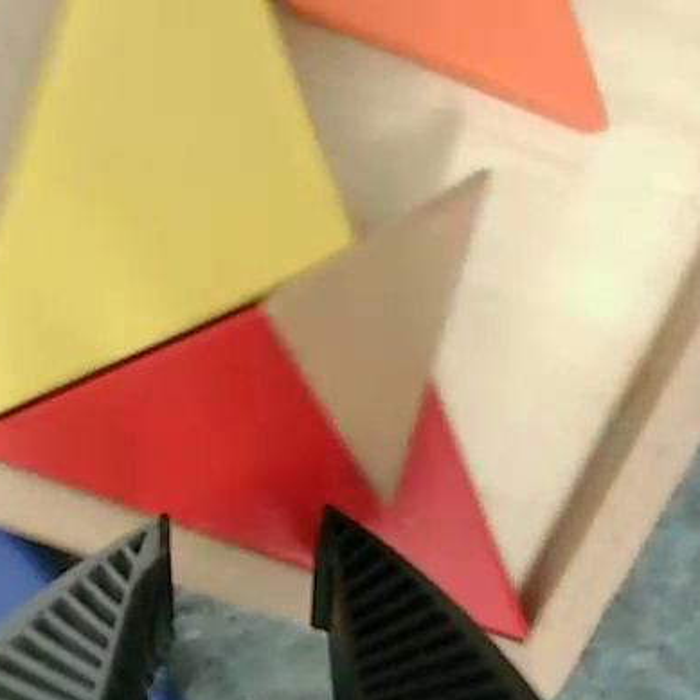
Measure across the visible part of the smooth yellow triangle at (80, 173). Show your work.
True span ≈ 3.6 cm
Edge pixels: (39, 79), (156, 344)
Span in pixels = √((156 − 39)² + (344 − 79)²) = 290 px
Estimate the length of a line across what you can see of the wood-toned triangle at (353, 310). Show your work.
True span ≈ 2.2 cm
Edge pixels: (282, 289), (440, 337)
Span in pixels = √((440 − 282)² + (337 − 289)²) = 165 px
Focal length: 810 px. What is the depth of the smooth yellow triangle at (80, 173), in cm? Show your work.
Depth = focal length × true span / span in pixels = 810 × 3.6 / 290 = 10.1 cm
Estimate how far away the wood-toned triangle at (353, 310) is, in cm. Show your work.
Depth = focal length × true span / span in pixels = 810 × 2.2 / 165 = 10.8 cm
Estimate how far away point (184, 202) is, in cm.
10.6
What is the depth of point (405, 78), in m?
0.109
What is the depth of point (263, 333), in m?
0.111
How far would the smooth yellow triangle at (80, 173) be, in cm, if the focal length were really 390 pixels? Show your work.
Depth = focal length × true span / span in pixels = 390 × 3.6 / 290 = 4.8 cm
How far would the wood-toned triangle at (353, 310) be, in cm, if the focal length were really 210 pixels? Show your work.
Depth = focal length × true span / span in pixels = 210 × 2.2 / 165 = 2.8 cm
